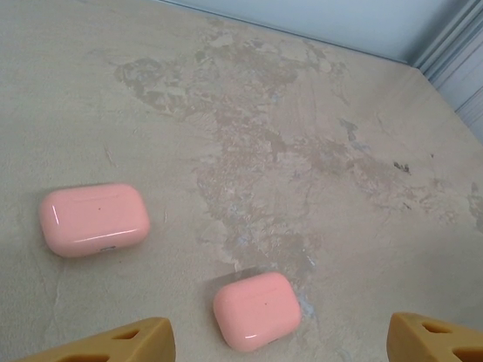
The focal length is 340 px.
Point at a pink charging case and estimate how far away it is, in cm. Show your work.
Location: (85, 221)
Edges: (89, 186), (99, 252)
Apparent span = √((99 - 89)² + (252 - 186)²) = 67 px
True span ≈ 4.3 cm
Depth = focal length · true span / apparent span = 340 · 4.3 / 67 = 21.8 cm
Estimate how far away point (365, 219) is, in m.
0.362
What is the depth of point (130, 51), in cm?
33.9
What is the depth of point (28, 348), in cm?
17.2
